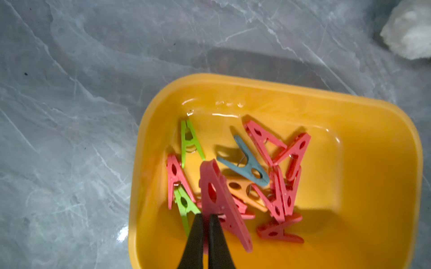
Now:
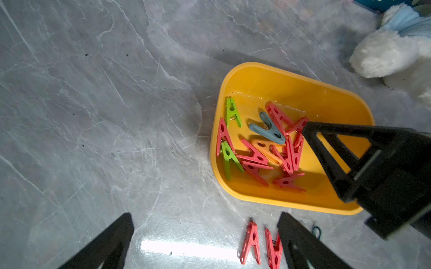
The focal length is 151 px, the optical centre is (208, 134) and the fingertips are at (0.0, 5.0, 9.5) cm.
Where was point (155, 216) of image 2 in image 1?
out of view
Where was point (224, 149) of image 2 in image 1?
[178, 199]
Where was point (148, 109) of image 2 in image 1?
[67, 151]
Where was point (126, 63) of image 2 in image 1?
[26, 87]
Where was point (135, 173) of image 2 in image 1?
[61, 240]
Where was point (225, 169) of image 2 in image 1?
[183, 225]
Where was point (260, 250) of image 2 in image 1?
out of view
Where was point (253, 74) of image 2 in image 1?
[209, 89]
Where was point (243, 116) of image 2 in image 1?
[208, 143]
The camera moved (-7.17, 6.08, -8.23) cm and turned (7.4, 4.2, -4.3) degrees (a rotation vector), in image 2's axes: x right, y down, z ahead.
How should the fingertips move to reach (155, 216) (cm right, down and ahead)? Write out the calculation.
Match in image 1: out of view, so can't triangulate
Estimated depth ~ 21.5 cm
Right of the camera ~ -7.5 cm
Down from the camera ~ 10.8 cm
From the fingertips = (right, down, depth) - fingertips = (-7.5, 10.8, 21.5) - (0.0, 5.0, 9.5) = (-7.5, 5.8, 12.0) cm
Would closing now pinch that exact spot? no
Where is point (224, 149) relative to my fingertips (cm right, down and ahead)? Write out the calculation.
Match in image 1: (178, 199)
Lens distortion: small
With the camera's turn undone = (178, 199) rotated by (-7.4, -4.2, 4.3) degrees = (158, 222)
Shift in y = 222 - 149 = 73 px
Pixels from centre = 222 - 134 = 88 px
Depth = (focal length * move down - pixels from centre * move ahead) / shift = (151 * 6.08 - 88 * (-8.23)) / 73 = (918.08 - (-724.24)) / 73 = 1642.32 / 73 = 22.5 cm
Right of the camera ~ 2.3 cm
Down from the camera ~ 2.0 cm
From the fingertips = (right, down, depth) - fingertips = (2.3, 2.0, 22.5) - (0.0, 5.0, 9.5) = (2.3, -3.0, 13.0) cm
Would closing now pinch that exact spot? no
